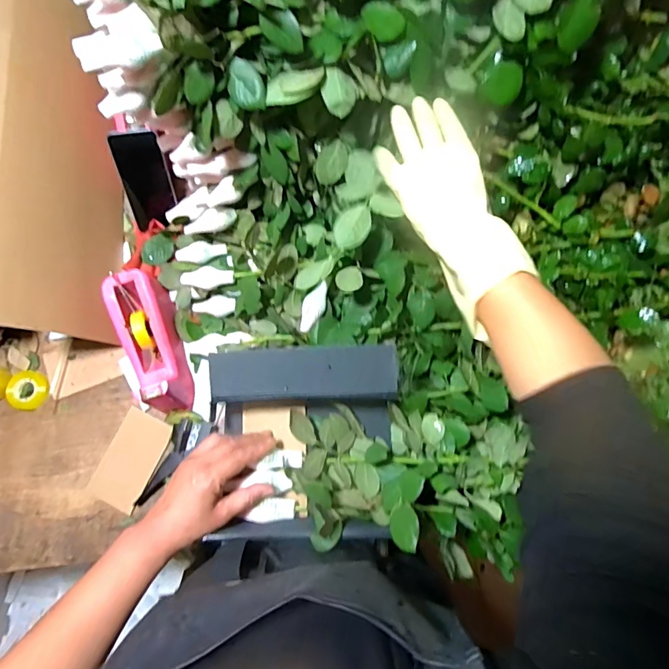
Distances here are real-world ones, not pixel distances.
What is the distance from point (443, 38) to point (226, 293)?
0.444 meters

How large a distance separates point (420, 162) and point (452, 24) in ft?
0.554

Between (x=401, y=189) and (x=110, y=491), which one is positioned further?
(x=110, y=491)

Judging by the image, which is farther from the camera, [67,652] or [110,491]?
[110,491]

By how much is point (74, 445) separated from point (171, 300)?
272 mm

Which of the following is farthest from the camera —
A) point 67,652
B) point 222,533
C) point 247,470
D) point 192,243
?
point 192,243

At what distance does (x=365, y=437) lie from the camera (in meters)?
0.545

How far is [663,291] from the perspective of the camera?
0.682 m

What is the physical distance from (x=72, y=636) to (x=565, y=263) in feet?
2.476

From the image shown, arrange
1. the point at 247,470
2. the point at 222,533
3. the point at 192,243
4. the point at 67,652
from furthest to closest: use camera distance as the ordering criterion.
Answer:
the point at 192,243 > the point at 247,470 > the point at 222,533 > the point at 67,652

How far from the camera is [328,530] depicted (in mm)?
477

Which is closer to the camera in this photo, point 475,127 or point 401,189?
point 401,189

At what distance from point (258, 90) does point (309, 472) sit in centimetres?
42.7

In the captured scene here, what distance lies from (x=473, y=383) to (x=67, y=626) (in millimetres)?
493

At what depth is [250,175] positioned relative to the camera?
60.1 cm

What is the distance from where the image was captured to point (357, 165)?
60.2 cm

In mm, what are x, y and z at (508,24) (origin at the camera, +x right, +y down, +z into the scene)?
(189, -338, 484)

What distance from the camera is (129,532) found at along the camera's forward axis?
46.0cm

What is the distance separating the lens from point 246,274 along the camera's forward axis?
64.9 cm

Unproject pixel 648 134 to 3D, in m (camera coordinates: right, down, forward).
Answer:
(0.442, -0.284, 0.643)

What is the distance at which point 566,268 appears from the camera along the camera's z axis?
2.234ft

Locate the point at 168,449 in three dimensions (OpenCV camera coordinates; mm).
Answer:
(-251, 173, 656)

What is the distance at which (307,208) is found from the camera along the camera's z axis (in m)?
0.662
